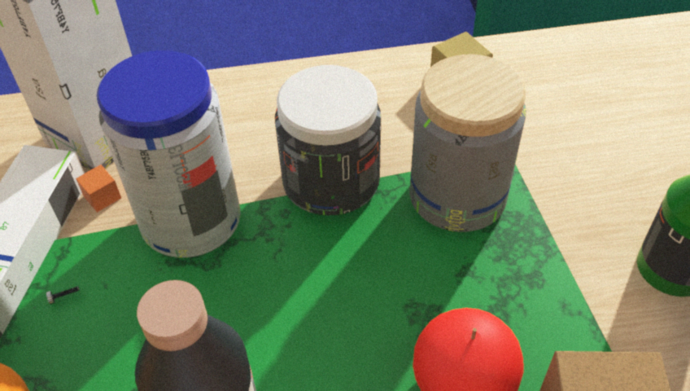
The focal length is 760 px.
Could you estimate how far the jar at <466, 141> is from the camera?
The scene depth at the jar at <466, 141> is 52.1cm.
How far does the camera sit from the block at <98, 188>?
The distance from the camera to the block at <98, 188> is 61.1cm.
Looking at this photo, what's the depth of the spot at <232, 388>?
Looking through the camera, the spot at <232, 388> is about 38.0cm away.
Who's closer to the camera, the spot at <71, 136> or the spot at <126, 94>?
Comparing the spot at <71, 136> and the spot at <126, 94>, the smaller distance from the camera belongs to the spot at <126, 94>.
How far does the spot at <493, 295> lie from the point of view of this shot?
Seen from the camera, the spot at <493, 295> lies at a depth of 56.3cm.
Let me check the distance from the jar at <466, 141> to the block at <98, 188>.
A straight line from the jar at <466, 141> to the block at <98, 188> would be 29.5cm long.
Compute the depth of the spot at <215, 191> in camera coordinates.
From where the picture was taken, the spot at <215, 191> is about 54.8cm away.
